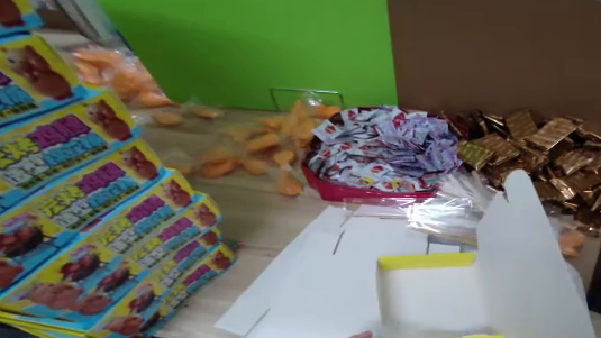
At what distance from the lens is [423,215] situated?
51.8 centimetres

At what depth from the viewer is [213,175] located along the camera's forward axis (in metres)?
0.741

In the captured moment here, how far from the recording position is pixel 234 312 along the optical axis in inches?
18.65

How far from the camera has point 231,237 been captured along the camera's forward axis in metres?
0.608

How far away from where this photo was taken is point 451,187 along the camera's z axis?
522 millimetres

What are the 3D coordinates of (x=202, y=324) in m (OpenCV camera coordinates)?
(-0.124, 0.260, 0.477)

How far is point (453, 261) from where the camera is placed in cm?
43.6

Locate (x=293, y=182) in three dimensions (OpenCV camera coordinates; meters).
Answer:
(-0.010, 0.033, 0.672)

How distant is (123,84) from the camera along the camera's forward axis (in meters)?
1.016

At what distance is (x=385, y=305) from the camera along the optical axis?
407mm

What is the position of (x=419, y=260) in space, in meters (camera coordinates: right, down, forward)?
(0.149, 0.158, 0.442)

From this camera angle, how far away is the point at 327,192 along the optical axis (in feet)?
2.112

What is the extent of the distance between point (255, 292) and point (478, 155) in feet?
1.427
